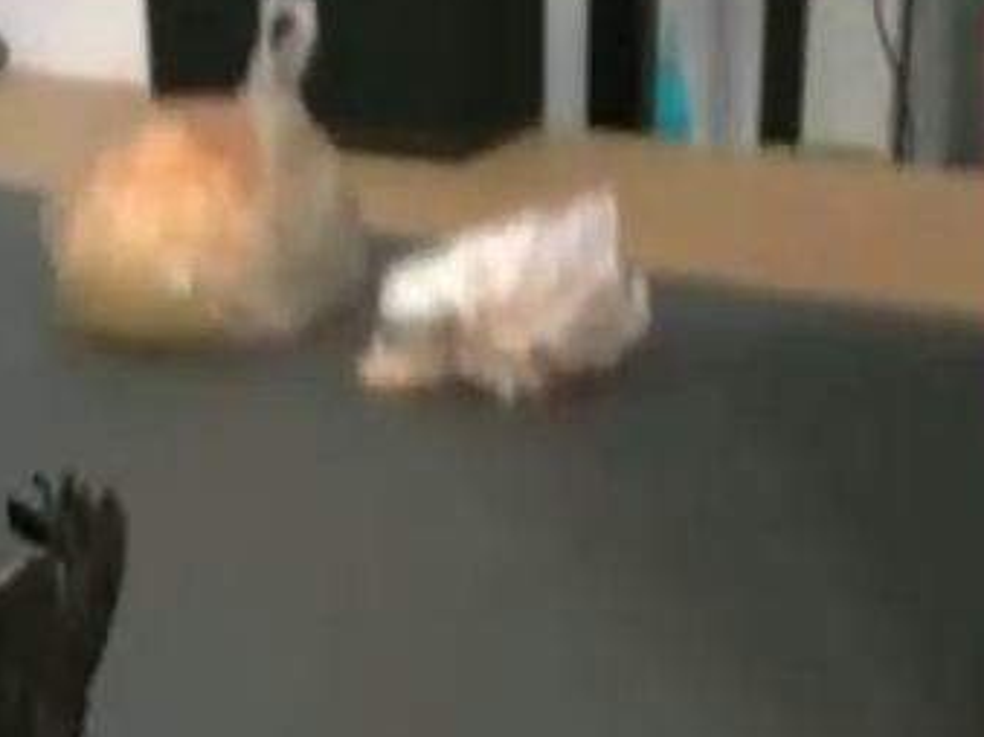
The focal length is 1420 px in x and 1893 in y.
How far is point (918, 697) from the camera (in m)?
0.327
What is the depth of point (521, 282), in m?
0.466
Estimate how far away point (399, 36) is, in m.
0.759
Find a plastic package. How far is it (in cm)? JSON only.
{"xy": [213, 230], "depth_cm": 48.0}
